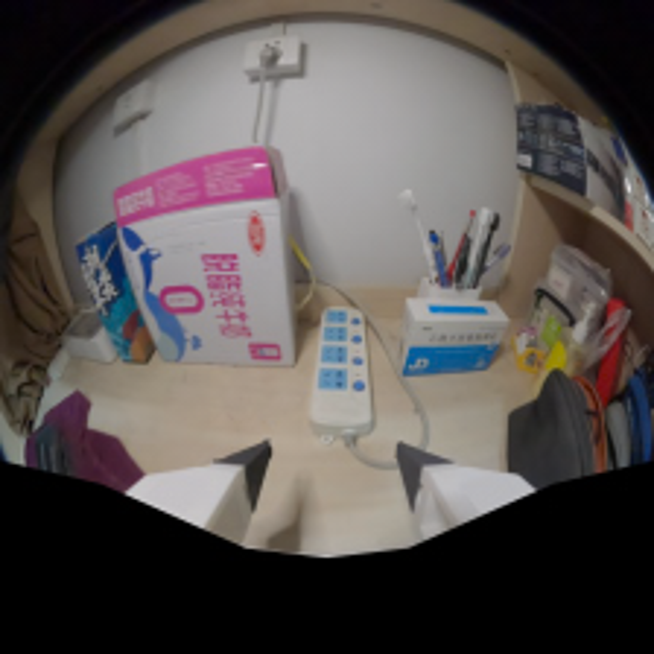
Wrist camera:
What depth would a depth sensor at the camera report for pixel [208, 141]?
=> The estimated depth of pixel [208, 141] from the camera is 306 mm.
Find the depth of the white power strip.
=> Relative to the camera, the white power strip sits at a depth of 307 mm.
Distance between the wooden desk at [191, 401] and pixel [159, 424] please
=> In the real scene, the wooden desk at [191, 401] and pixel [159, 424] are separated by 59 mm, point to point.
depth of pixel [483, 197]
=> The distance from the camera to pixel [483, 197] is 359 mm.
